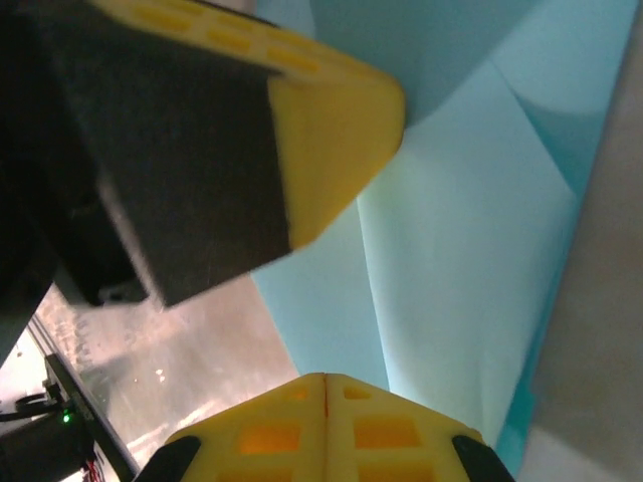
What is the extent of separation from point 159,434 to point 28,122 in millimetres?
250

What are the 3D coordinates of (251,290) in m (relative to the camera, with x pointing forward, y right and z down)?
(0.153, -0.027, 0.018)

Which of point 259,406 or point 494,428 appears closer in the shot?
point 259,406

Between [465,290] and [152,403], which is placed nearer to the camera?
[465,290]

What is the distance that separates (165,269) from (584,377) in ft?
0.289

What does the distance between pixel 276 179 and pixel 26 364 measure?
667 mm

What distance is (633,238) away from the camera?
7.0cm

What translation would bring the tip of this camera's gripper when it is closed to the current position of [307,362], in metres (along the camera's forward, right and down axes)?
(0.045, -0.005, 0.006)

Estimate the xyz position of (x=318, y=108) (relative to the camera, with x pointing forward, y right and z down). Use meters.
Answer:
(0.067, 0.000, -0.023)

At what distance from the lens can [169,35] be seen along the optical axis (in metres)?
0.062

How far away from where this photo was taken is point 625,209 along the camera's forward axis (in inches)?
2.75

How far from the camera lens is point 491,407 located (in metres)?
0.095

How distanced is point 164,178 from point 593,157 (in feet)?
0.251

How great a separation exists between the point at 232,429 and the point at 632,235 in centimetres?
7.8

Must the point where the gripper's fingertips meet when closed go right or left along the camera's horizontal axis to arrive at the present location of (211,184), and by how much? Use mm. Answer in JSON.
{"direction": "left", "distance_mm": 20}

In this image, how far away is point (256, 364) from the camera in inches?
6.36

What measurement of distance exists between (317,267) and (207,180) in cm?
6.3

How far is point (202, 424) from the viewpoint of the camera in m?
0.069

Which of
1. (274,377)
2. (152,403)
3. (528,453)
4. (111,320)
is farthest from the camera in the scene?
(111,320)

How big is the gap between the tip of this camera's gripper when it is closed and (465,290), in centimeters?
4.2

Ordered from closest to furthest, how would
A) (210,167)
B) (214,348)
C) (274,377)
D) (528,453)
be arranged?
(210,167) < (528,453) < (274,377) < (214,348)

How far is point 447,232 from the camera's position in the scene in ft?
0.307

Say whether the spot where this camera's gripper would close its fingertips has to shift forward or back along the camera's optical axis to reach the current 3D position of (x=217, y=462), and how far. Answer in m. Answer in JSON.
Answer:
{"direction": "back", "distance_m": 0.035}

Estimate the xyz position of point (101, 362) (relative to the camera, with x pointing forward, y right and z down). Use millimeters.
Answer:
(314, -176, 93)

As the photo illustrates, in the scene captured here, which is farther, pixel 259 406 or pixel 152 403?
pixel 152 403

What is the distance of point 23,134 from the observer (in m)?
0.064

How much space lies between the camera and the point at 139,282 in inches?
3.56
